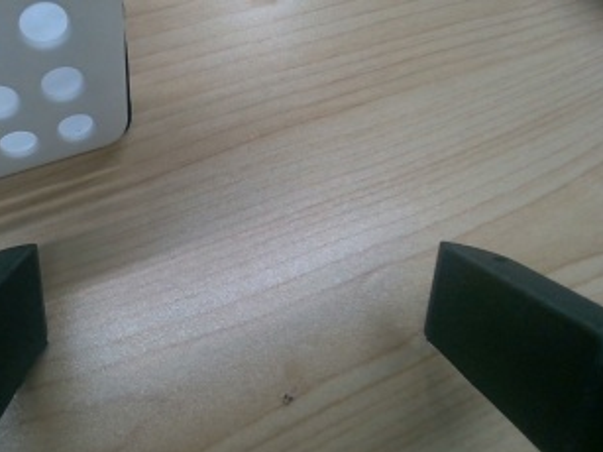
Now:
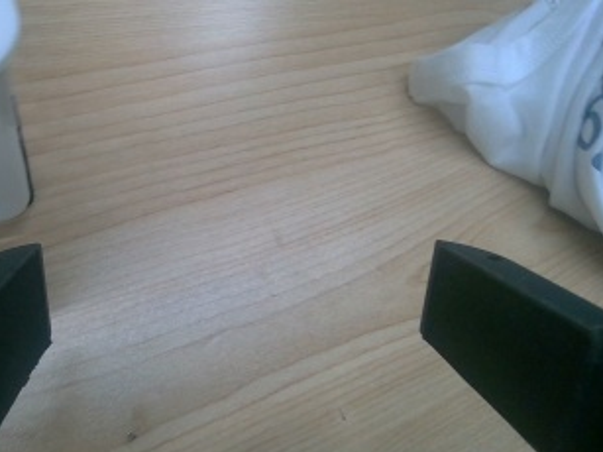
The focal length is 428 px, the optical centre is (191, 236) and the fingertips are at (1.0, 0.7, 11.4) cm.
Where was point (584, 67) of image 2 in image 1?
out of view
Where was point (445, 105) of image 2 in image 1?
out of view
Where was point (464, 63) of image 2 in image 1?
out of view
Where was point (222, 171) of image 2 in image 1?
[348, 82]
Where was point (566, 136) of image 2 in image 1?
out of view
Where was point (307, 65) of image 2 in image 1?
out of view
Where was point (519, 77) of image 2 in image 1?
out of view
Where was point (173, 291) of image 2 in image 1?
[312, 222]
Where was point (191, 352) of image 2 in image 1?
[346, 294]
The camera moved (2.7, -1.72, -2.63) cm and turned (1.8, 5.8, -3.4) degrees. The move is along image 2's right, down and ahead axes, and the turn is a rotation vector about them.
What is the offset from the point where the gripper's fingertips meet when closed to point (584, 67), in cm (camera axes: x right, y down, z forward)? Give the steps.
Same point in image 1: out of view, so can't triangulate
Depth by eye ≈ 17.4 cm
Right of the camera = (x − centre x) × depth / focal length = (584 − 191) × 17.4 / 428 = 16.0 cm
Down from the camera = (y − centre y) × depth / focal length = (67 − 236) × 17.4 / 428 = -6.9 cm
From the fingertips = (right, down, depth) − fingertips = (16.0, -6.9, 17.4) − (1.0, 0.7, 11.4) = (15.0, -7.6, 6.0) cm
Between the fingers? no
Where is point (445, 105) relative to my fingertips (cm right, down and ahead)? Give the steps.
Same point in image 1: out of view, so can't triangulate
Depth by eye ≈ 19.4 cm
Right of the camera = (x − centre x) × depth / focal length = (445 − 191) × 19.4 / 428 = 11.5 cm
Down from the camera = (y − centre y) × depth / focal length = (105 − 236) × 19.4 / 428 = -5.9 cm
From the fingertips = (right, down, depth) − fingertips = (11.5, -5.9, 19.4) − (1.0, 0.7, 11.4) = (10.5, -6.6, 8.0) cm
Between the fingers? no
